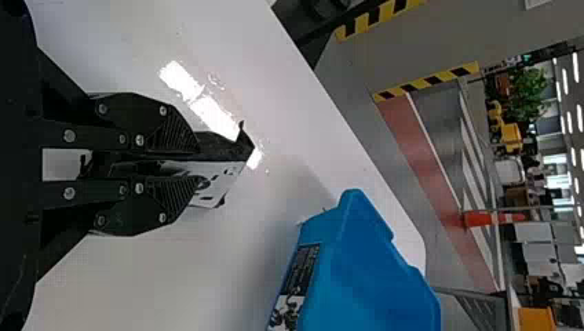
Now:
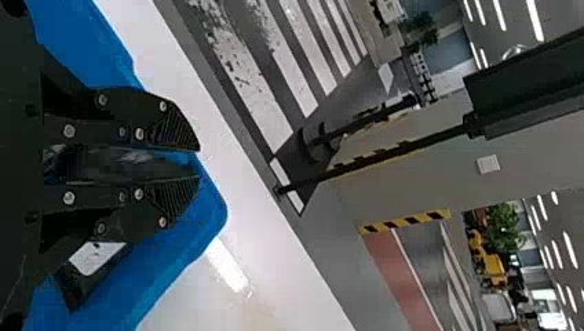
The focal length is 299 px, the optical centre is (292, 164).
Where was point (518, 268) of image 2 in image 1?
[534, 136]
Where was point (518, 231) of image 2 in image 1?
[542, 98]
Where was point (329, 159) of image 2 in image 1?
[339, 15]
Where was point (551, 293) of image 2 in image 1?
[563, 157]
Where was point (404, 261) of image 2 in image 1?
[420, 130]
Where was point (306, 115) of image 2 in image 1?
out of view
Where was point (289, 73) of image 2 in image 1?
out of view
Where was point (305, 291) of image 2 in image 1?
[302, 101]
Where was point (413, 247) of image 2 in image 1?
[430, 117]
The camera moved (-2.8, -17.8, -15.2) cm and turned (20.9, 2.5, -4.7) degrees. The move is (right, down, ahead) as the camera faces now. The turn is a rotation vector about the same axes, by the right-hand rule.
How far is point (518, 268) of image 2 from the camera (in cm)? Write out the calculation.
Same point in image 1: (534, 136)
Lens distortion: small
Corrected for the turn = (534, 136) rotated by (-20.9, -2.5, 4.7) degrees = (520, 266)
Disparity in x = 520 - 518 = 2 px, too small to triangulate
Depth: about 818.5 cm
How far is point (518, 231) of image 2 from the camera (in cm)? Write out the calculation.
Same point in image 1: (542, 98)
Lens distortion: small
Corrected for the turn = (542, 98) rotated by (-20.9, -2.5, 4.7) degrees = (520, 228)
Disparity in y = 228 - 231 = -3 px, too small to triangulate
Depth: about 835.6 cm
